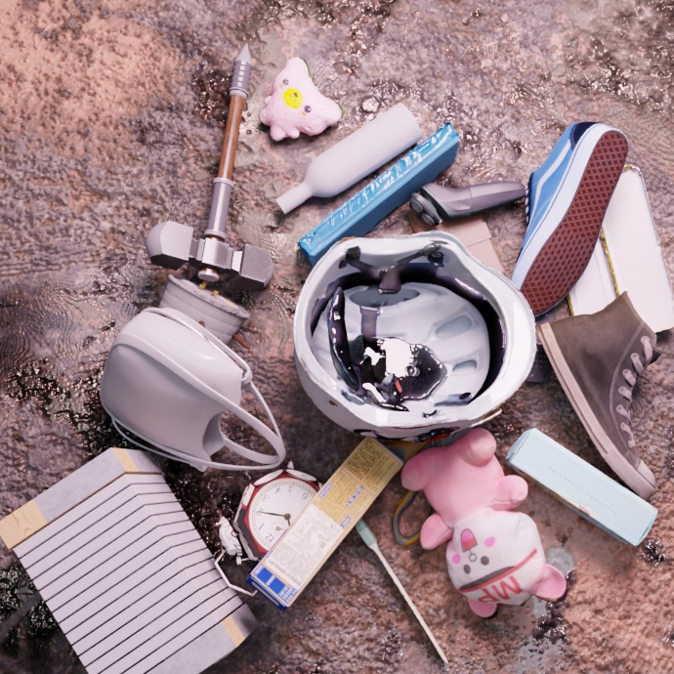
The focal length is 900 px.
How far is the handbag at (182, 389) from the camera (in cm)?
102.2
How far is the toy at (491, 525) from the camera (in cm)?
101.9
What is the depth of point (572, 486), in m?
1.014
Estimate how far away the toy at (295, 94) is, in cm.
111.9
